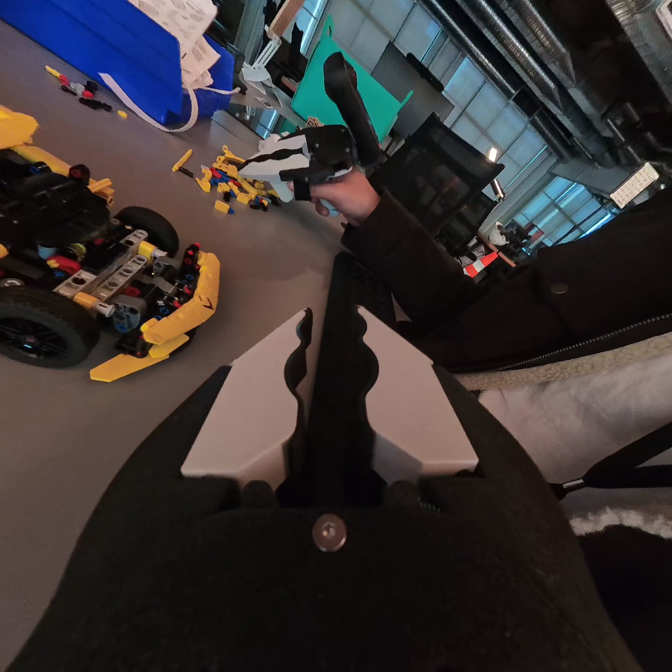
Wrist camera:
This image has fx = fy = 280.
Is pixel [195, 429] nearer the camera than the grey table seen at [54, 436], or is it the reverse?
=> pixel [195, 429]
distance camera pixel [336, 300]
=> about 13.0 inches
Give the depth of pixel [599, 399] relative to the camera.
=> about 10.1 inches
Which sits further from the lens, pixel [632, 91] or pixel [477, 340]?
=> pixel [632, 91]
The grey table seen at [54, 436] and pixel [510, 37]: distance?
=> about 259.6 inches
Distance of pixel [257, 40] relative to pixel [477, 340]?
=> about 267.3 inches
